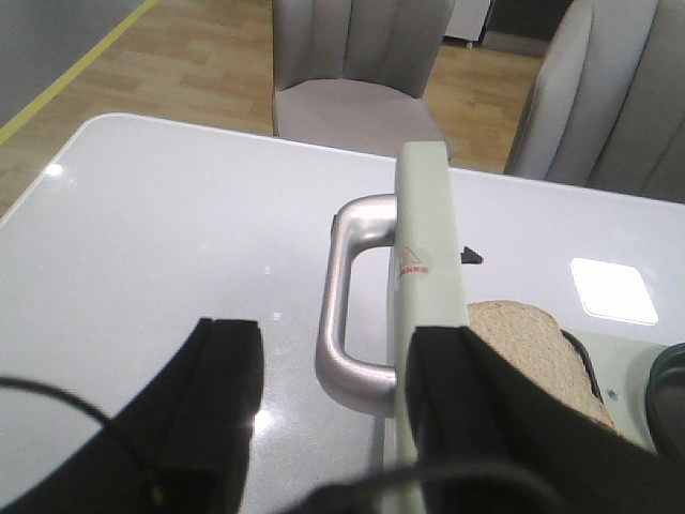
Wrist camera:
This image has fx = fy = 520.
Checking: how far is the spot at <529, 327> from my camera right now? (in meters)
0.468
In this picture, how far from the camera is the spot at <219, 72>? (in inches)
102.7
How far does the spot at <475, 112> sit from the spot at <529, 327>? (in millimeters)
2303
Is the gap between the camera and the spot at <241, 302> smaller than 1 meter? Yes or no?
Yes.
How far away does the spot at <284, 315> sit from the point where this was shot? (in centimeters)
53.1
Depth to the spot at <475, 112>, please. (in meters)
2.613
